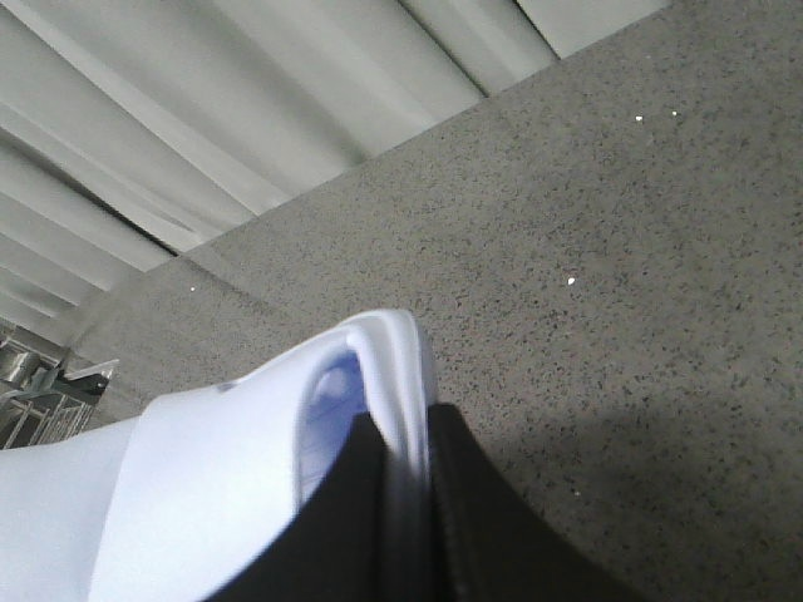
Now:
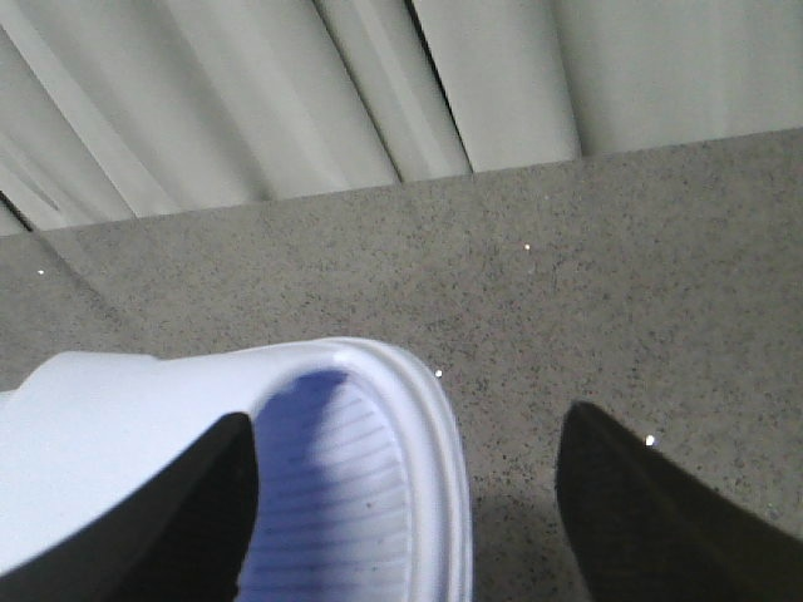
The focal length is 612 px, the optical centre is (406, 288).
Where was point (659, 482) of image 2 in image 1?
on the gripper
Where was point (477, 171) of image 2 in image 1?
[564, 56]
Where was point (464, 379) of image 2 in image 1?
[601, 279]
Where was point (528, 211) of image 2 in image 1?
[631, 79]
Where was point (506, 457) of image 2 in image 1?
[665, 347]
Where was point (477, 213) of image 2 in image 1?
[574, 102]
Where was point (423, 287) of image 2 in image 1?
[534, 198]
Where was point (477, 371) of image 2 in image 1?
[613, 267]
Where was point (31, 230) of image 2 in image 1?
[177, 254]
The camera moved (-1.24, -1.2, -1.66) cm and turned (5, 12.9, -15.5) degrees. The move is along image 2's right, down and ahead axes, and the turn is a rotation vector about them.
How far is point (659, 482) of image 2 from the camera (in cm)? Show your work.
Match in image 1: it moves with the camera, so can't triangulate
Depth by eye ≈ 8.4 cm
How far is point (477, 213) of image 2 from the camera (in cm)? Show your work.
Match in image 1: (574, 102)
Lens distortion: small
With the camera's turn undone = (574, 102) rotated by (-5, -12.9, 15.5) degrees = (465, 195)
Parallax in y = 195 − 213 = -18 px
Pixels from centre = 195 − 288 = -93 px
Depth = (focal length × move down − pixels from centre × move ahead) ÷ parallax = (612 × (-1.2) − (-93) × (-1.66)) ÷ (-18) = (-734.4 − 154.38) ÷ (-18) = -888.78 ÷ (-18) = 49.4 cm
